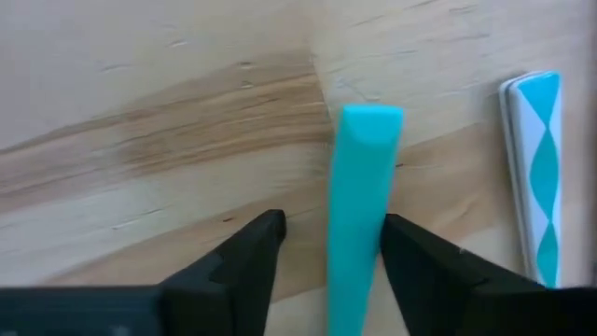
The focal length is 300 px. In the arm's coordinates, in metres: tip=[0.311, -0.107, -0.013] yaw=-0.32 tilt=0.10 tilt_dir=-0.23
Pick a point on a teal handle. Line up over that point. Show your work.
Teal handle: pixel (359, 205)
Spot straight below the gripper: (329, 223)
Offset right in the image ≈ 0.008 m
Offset up in the image ≈ 0.010 m
Image right, in the arm's axes = (cos(yaw), sin(yaw)) = (cos(-0.32), sin(-0.32)) = (0.949, -0.315)
Image up, in the arm's axes = (-sin(yaw), cos(yaw)) = (0.315, 0.949)
Move = offset right · image right + offset up · image up = 0.008 · (0.949, -0.315) + 0.010 · (0.315, 0.949) = (0.011, 0.007) m
Target = tip + move = (0.311, -0.107) + (0.011, 0.007) = (0.322, -0.100) m
Length of the move = √(0.011² + 0.007²) = 0.013 m
Lined up already (within 0.02 m)? 0.013 < 0.02, so yes
